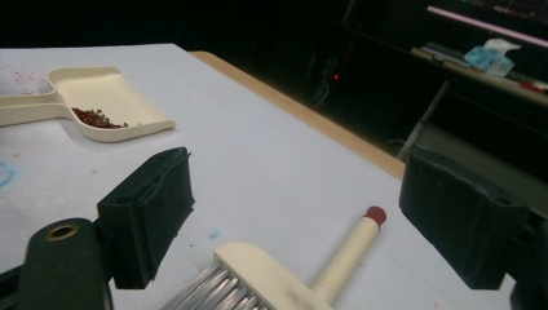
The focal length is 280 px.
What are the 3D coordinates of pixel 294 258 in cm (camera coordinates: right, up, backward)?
(1.9, -9.5, -25.5)

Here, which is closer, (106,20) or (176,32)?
(106,20)

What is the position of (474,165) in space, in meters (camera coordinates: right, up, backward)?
(1.060, -0.059, -1.468)

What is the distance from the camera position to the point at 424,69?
0.972m

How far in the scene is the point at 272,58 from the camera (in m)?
1.445

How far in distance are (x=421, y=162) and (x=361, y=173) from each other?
0.320m

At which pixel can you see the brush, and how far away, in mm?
(272, 274), 209 mm

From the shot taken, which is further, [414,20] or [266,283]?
[414,20]

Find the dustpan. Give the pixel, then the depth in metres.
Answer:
[106, 97], 0.390 metres

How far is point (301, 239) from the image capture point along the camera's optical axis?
0.275 m

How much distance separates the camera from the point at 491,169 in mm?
1429

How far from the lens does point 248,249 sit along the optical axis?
8.76 inches

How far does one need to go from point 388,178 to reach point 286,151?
0.152 metres

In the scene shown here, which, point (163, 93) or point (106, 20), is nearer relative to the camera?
point (163, 93)

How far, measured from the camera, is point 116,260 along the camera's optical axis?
0.217 feet

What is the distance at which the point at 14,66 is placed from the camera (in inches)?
15.68

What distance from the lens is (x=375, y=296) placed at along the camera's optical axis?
0.798 ft

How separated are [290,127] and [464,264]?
391 mm

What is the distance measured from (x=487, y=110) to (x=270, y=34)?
3.693 ft
